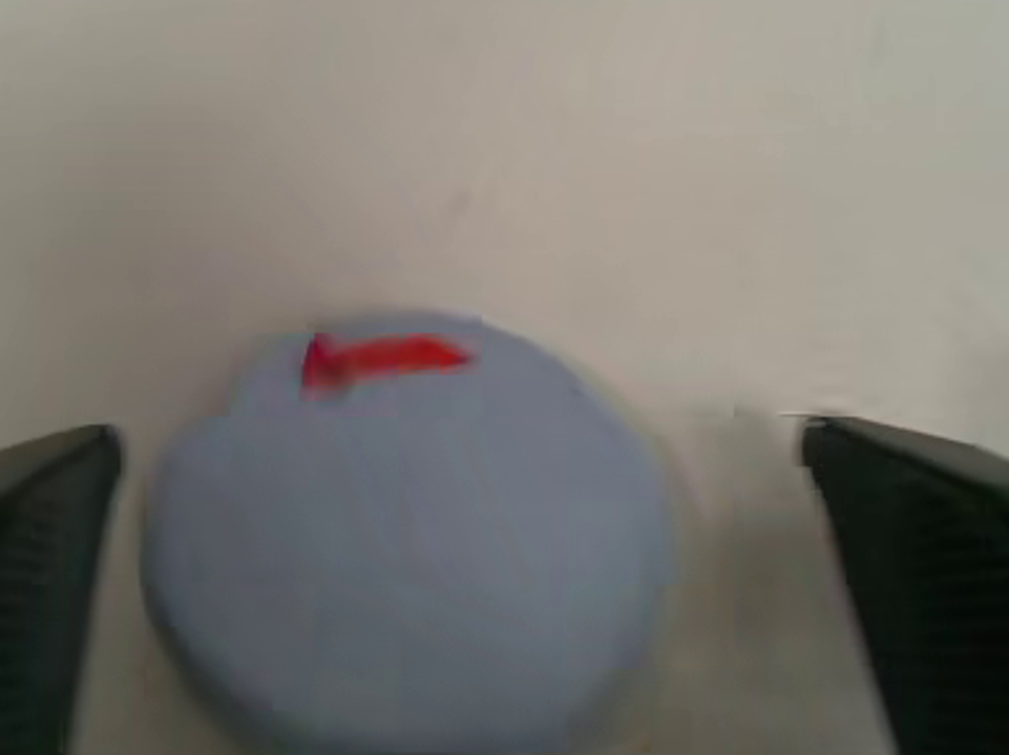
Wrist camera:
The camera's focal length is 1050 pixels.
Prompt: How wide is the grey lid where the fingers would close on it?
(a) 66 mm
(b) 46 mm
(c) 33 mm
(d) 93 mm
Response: b

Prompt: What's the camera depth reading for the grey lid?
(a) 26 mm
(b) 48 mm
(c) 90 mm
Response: c

